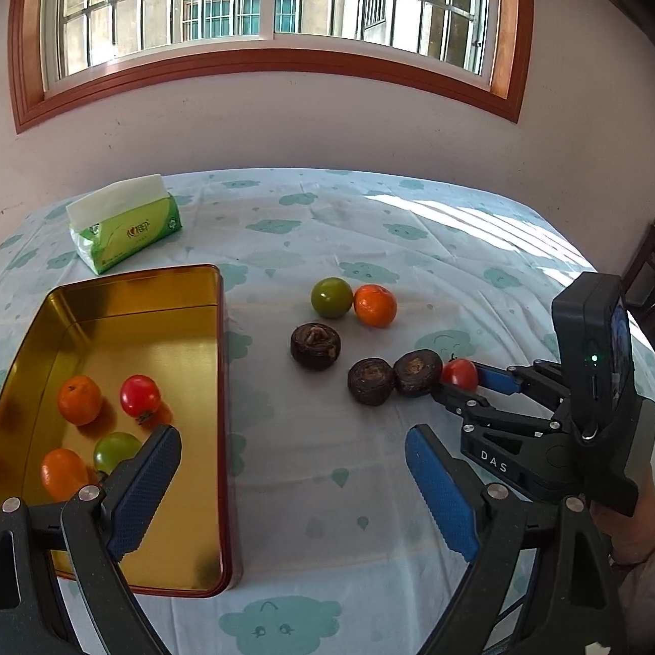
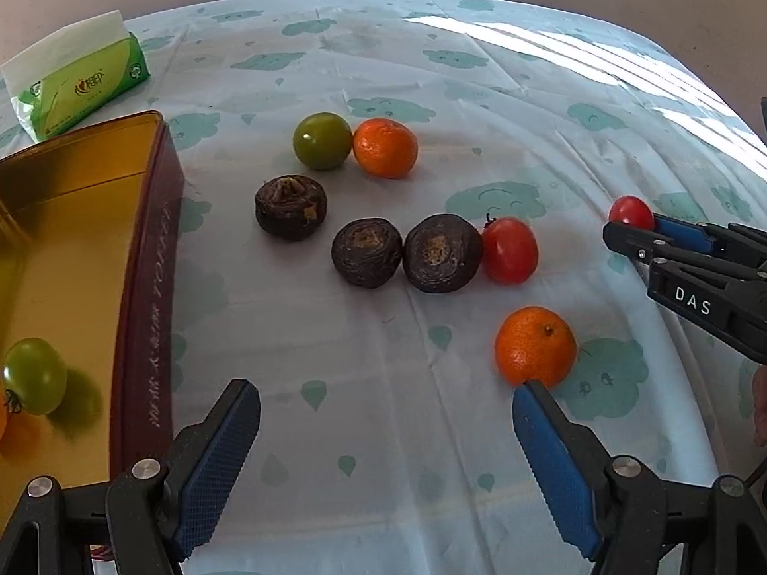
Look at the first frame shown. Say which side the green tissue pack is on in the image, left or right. left
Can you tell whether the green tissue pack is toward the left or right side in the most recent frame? left
